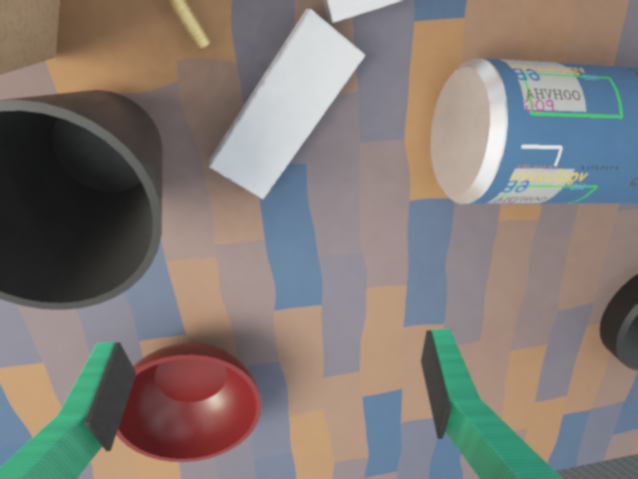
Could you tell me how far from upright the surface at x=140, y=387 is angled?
42 deg

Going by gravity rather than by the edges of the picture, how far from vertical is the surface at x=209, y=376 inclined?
90 deg

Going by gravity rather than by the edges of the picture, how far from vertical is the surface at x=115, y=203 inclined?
8 deg

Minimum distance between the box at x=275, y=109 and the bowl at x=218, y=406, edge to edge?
0.09 m

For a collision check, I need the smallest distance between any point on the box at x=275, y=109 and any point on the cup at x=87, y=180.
0.02 m

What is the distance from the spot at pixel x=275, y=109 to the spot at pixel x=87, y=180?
0.10 m

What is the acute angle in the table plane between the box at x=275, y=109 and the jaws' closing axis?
51 deg

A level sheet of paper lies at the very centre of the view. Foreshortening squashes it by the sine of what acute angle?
61 deg

